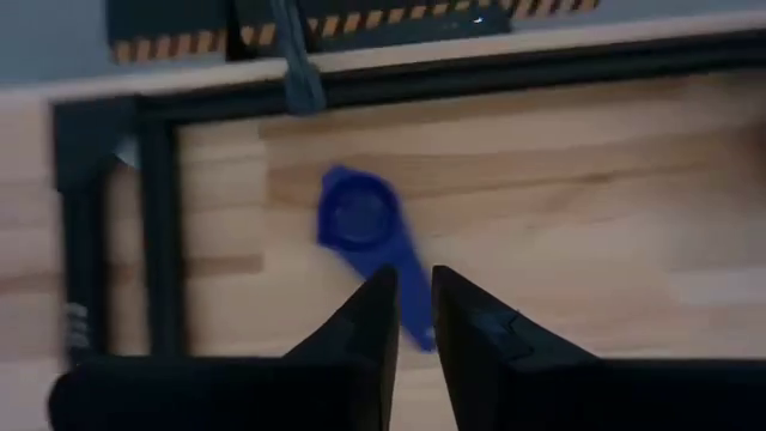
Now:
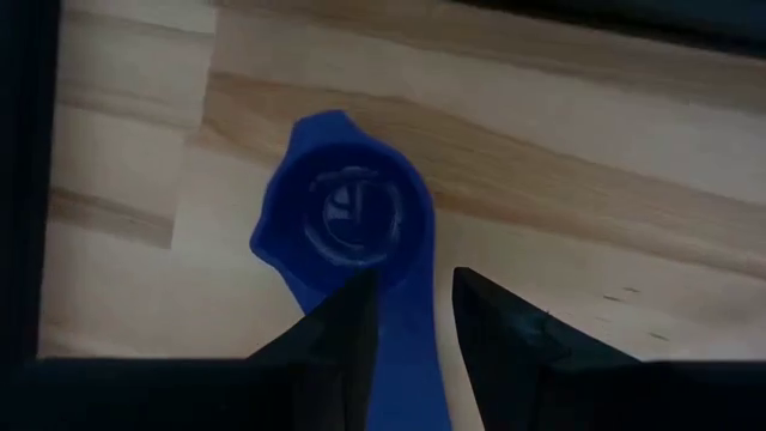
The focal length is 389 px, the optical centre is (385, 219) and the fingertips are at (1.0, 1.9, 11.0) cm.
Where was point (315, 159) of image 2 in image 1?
[336, 191]
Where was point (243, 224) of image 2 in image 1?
[304, 241]
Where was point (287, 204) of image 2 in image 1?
[328, 217]
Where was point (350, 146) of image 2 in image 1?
[351, 180]
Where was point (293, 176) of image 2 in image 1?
[327, 203]
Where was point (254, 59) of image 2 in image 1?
[289, 158]
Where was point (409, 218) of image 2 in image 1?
[390, 208]
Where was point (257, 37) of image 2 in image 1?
[289, 148]
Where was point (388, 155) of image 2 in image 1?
[373, 178]
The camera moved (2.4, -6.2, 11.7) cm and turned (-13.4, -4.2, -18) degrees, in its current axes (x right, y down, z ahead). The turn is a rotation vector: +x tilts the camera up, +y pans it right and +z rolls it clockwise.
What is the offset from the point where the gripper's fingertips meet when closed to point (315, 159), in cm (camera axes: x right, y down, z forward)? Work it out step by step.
Same point in image 1: (336, 191)
Lens distortion: small
Without the rotation = (336, 191) rotated by (13.4, 4.2, 18) degrees = (389, 88)
Disparity in x = 389 - 315 = 74 px
Pixels from centre = 389 - 385 = 4 px
Depth = (focal length * move right - pixels from centre * move ahead) / disparity = (389 * 2.4 - 4 * 11.7) / 74 = (933.6 - 46.8) / 74 = 886.8 / 74 = 12.0 cm
Right of the camera = (x - centre x) * depth / focal length = (315 - 385) * 12.0 / 389 = -2.2 cm
Down from the camera = (y - centre y) * depth / focal length = (159 - 219) * 12.0 / 389 = -1.9 cm
Offset = (right, down, depth) - fingertips = (-2.2, -1.9, 12.0) - (1.0, 1.9, 11.0) = (-3.2, -3.8, 1.0) cm
Between the fingers? no
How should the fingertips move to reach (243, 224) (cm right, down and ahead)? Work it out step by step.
Same point in image 1: (304, 241)
Lens distortion: small
Without the rotation = (304, 241) rotated by (13.4, 4.2, 18) degrees = (343, 129)
Disparity in x = 343 - 243 = 100 px
Pixels from centre = 343 - 385 = -42 px
Depth = (focal length * move right - pixels from centre * move ahead) / disparity = (389 * 2.4 - (-42) * 11.7) / 100 = (933.6 - (-491.4)) / 100 = 1425 / 100 = 14.2 cm
Right of the camera = (x - centre x) * depth / focal length = (243 - 385) * 14.2 / 389 = -5.2 cm
Down from the camera = (y - centre y) * depth / focal length = (224 - 219) * 14.2 / 389 = 0.2 cm
Offset = (right, down, depth) - fingertips = (-5.2, 0.2, 14.2) - (1.0, 1.9, 11.0) = (-6.2, -1.7, 3.2) cm
Between the fingers? no
